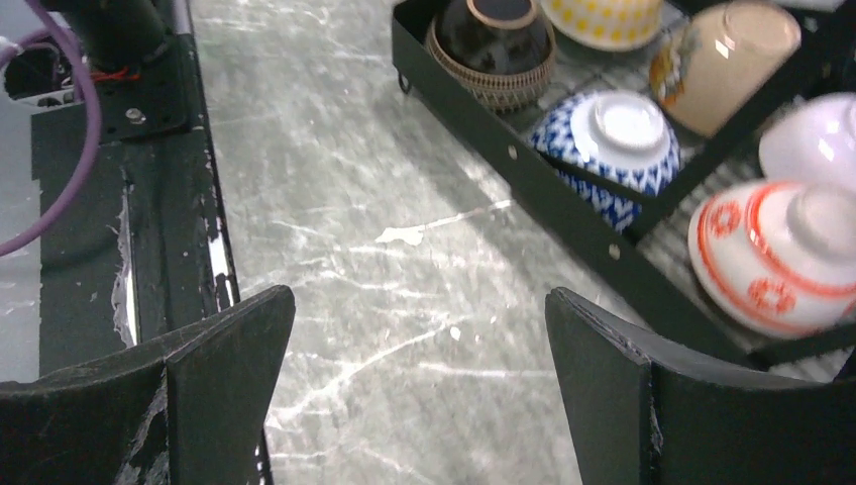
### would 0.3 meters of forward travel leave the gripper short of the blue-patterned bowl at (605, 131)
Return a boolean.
false

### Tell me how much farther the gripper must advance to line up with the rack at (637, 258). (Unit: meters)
0.081 meters in the pointing direction.

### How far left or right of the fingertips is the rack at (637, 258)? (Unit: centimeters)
12.8 centimeters to the right or so.

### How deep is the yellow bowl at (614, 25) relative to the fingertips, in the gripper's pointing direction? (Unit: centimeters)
I'd say 31.6 centimeters.

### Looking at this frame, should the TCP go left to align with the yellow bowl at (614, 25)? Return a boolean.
false

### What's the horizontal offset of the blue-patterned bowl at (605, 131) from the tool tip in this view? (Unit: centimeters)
Looks like 11.6 centimeters to the right.

